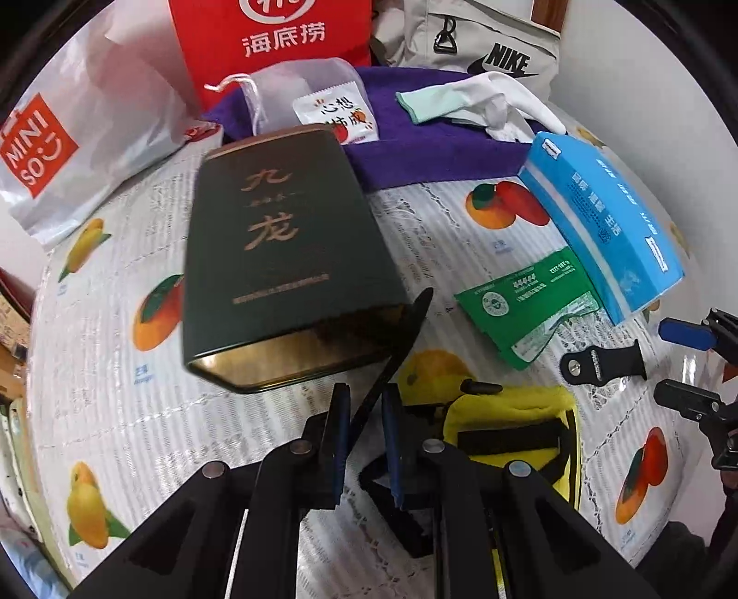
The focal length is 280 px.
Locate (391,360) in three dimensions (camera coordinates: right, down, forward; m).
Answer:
(0.013, 0.020, 0.140)

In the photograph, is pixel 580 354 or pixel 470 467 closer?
pixel 470 467

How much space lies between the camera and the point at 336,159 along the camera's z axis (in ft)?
0.366

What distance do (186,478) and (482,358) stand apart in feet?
0.558

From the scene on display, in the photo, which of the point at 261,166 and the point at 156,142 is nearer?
the point at 261,166

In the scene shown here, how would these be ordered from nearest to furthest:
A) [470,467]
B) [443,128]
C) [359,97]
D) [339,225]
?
[470,467], [339,225], [359,97], [443,128]

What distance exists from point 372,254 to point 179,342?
0.126 m

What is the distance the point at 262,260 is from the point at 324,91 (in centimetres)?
18.5

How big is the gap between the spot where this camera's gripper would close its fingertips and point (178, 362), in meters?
0.106

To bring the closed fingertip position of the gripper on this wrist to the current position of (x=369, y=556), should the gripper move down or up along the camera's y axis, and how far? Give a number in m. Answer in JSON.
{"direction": "down", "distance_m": 0.075}

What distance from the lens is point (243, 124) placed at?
0.619ft

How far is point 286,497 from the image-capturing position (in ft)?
0.190

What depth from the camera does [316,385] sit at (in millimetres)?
134

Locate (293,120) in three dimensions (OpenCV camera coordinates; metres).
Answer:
(-0.054, -0.152, 0.172)

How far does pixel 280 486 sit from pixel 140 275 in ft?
0.616

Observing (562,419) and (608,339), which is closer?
(562,419)

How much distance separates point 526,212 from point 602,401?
0.153m

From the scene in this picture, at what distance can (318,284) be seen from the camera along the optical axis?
0.084 metres

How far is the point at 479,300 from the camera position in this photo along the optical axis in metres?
0.149

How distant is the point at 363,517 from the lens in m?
0.107

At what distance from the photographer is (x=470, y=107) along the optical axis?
0.668 feet

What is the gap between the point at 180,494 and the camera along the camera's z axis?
0.052 m

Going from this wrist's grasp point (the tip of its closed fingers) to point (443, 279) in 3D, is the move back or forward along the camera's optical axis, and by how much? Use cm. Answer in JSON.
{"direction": "forward", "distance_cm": 2.9}

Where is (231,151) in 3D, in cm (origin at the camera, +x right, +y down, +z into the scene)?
(-6.8, -8.7, 11.5)

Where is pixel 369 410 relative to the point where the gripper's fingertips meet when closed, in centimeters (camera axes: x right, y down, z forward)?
(0.2, 0.8, -0.2)

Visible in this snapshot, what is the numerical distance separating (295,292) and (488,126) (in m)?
0.266

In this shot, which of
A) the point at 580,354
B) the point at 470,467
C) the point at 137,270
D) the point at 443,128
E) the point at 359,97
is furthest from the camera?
the point at 443,128
